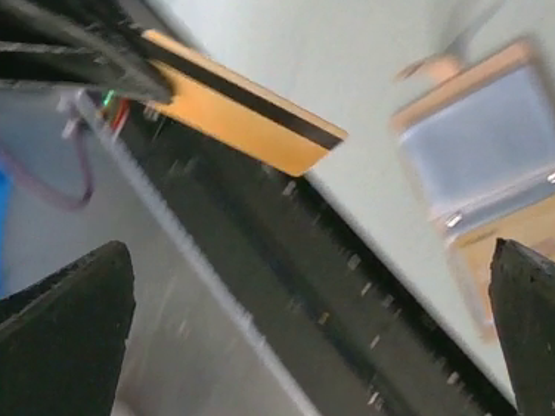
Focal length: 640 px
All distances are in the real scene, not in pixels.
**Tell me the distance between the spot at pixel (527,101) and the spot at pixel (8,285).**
675 mm

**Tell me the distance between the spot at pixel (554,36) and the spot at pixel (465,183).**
101 mm

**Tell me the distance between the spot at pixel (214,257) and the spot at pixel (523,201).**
274 mm

